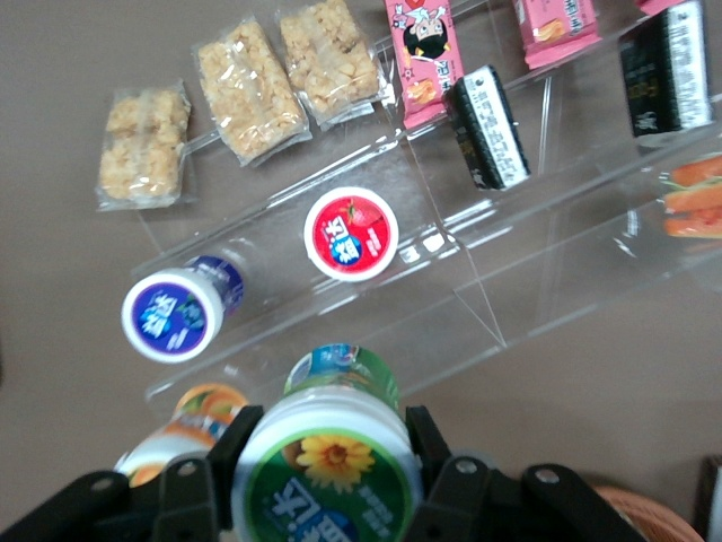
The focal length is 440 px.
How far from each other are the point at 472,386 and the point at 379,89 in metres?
0.303

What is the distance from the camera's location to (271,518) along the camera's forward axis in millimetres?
119

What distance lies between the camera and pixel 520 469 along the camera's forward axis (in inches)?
18.51

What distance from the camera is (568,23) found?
0.331 meters

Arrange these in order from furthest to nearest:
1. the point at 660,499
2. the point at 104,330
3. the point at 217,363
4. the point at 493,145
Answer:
the point at 660,499 > the point at 104,330 > the point at 217,363 > the point at 493,145

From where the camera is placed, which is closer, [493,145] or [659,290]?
[493,145]

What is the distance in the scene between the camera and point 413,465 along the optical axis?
120mm

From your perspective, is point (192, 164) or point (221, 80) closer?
point (221, 80)

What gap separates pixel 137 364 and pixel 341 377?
375 mm

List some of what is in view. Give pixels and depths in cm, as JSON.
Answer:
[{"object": "green gum", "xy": [329, 452], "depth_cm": 11.9}]

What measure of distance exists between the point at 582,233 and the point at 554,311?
82 mm

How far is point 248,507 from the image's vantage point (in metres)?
0.119

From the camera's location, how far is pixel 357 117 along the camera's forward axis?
0.399 meters

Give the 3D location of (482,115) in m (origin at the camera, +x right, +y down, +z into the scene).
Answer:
(0.072, -0.096, 0.268)

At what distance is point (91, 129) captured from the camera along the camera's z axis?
401 millimetres

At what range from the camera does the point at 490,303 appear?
43.5 cm

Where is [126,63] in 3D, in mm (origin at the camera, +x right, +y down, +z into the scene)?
(-217, -189, 391)

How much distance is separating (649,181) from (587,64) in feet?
0.596
